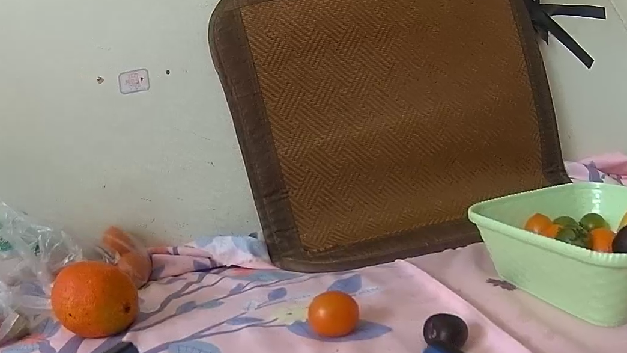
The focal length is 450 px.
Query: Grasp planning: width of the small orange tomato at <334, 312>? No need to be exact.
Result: around 3 centimeters
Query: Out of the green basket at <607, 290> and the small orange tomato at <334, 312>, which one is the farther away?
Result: the small orange tomato
